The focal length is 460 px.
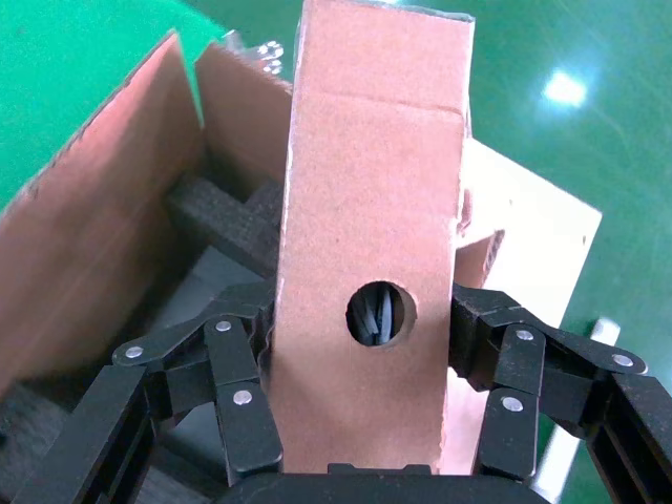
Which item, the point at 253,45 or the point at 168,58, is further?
the point at 253,45

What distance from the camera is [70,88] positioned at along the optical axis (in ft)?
1.758

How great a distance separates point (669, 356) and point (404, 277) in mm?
652

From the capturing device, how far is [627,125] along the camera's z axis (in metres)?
0.663

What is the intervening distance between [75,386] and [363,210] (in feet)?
1.462

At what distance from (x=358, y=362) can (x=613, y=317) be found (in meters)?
0.602

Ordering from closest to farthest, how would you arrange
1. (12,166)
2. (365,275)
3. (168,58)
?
(365,275) → (168,58) → (12,166)

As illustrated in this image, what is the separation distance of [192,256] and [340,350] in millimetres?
454

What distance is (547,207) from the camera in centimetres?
60.3

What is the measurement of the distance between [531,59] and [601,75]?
0.109m

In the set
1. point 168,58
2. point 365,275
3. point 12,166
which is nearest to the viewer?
point 365,275

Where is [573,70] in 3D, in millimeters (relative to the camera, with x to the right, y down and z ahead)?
(345, -263, 666)

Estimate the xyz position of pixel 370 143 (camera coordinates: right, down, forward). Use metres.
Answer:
(0.010, -0.031, 0.132)

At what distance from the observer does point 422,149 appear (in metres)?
0.134

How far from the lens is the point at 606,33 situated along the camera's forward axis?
2.252 feet

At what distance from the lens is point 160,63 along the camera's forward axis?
0.331 metres

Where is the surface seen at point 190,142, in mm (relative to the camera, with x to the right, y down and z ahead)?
(-136, -103, 428)

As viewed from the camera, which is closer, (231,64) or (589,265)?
(231,64)

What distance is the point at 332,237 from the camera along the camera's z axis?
13.1 cm

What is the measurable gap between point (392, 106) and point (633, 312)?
626 millimetres

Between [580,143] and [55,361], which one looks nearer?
[55,361]

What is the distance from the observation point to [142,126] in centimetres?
35.2

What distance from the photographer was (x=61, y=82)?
0.536 metres
